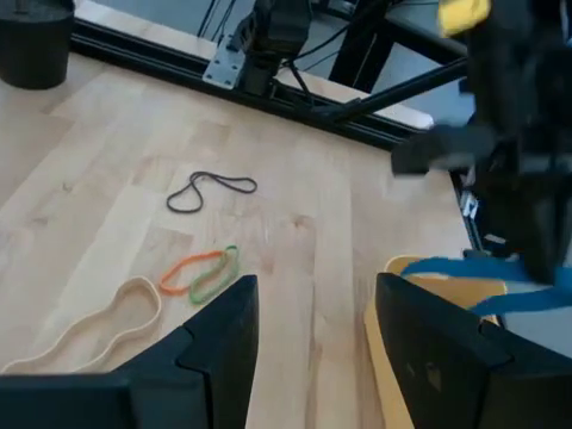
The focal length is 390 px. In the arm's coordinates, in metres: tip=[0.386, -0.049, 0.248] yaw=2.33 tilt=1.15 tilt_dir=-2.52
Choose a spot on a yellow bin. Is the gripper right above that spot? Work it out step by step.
Yellow bin: pixel (462, 291)
Where the gripper would land: below the image
Gap right in the image ≈ 0.252 m
Gap up in the image ≈ 0.171 m
Image right, in the arm's axes = (cos(yaw), sin(yaw)) = (cos(2.33), sin(2.33)) = (-0.688, 0.725)
Image up, in the arm's axes = (-sin(yaw), cos(yaw)) = (-0.725, -0.688)
Move = gap right × image right + gap up × image up = 0.252 × (-0.688, 0.725) + 0.171 × (-0.725, -0.688) = (-0.297, 0.065) m
Target = tip + move = (0.386, -0.049) + (-0.297, 0.065) = (0.089, 0.016) m
Distance to move = √((-0.297)² + 0.065²) = 0.304 m
Lined up (within 0.02 m)? 0.304 ≥ 0.02, so no
